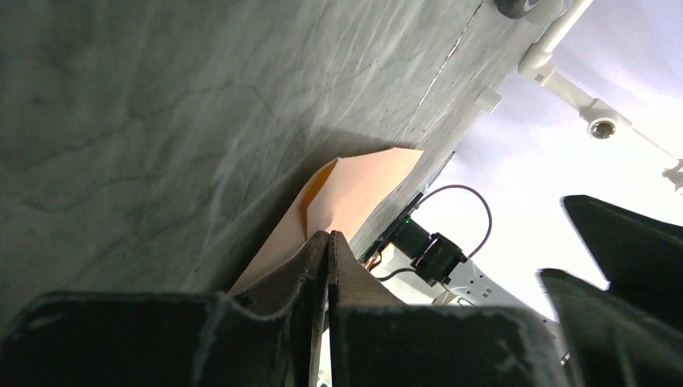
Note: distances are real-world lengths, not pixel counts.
Quick check: how far is point (x=556, y=272) from point (x=553, y=192)? 71.4 centimeters
Quick check: how far is point (x=516, y=275) from point (x=666, y=189)? 38.3 centimeters
Quick check: how far is point (x=472, y=293) from point (x=548, y=164)? 36.6 centimeters
Find the depth of point (x=553, y=192). 77.0 centimeters
Give me the depth of point (x=435, y=183). 93.1 centimeters
Along the viewing direction, how far away is point (x=556, y=272)? 16.3 centimeters
How far is point (x=548, y=164) from where the picture was taken? 74.7 centimeters
Camera distance of point (x=472, y=293)? 57.9 centimeters
